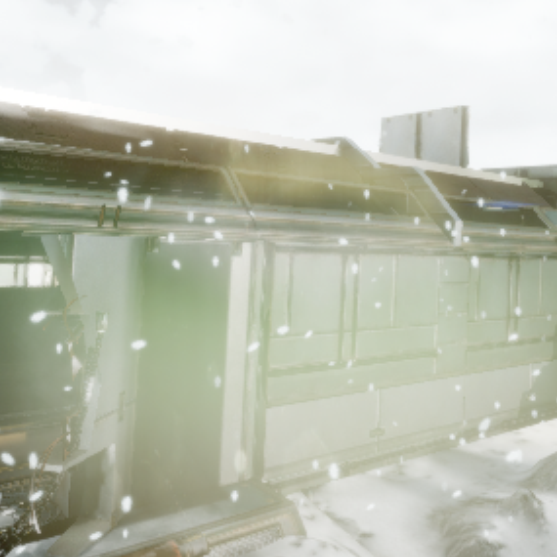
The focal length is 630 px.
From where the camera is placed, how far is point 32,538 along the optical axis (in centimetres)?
599

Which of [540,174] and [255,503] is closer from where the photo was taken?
[255,503]

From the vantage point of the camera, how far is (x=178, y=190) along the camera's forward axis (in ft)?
44.4

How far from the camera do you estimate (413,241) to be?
8987mm

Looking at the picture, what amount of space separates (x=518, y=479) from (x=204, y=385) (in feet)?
13.7

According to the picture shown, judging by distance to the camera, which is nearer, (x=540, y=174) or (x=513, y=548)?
(x=513, y=548)

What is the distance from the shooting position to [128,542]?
5.96 metres

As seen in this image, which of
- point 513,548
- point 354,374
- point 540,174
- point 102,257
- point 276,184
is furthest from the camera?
point 540,174

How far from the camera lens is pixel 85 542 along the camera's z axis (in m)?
5.76

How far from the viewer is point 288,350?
7391 millimetres

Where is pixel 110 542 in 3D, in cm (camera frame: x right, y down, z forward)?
(-145, 229, 595)

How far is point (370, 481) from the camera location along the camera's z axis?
26.4 ft

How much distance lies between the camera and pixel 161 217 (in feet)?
22.3

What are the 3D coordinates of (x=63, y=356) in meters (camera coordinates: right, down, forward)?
(-4.43, 1.54, 13.72)

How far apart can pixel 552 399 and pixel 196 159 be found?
24.1 ft

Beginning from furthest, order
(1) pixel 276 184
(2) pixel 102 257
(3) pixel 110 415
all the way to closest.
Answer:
(1) pixel 276 184
(3) pixel 110 415
(2) pixel 102 257

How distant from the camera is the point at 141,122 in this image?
9.35 metres

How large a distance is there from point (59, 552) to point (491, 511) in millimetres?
4350

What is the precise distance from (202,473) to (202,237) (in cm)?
253

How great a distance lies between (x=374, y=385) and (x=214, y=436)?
2.29 metres

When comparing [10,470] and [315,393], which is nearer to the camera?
[315,393]

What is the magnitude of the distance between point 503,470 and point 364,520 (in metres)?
2.44

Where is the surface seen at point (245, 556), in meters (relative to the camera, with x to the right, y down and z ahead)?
(-0.28, 2.56, 6.24)
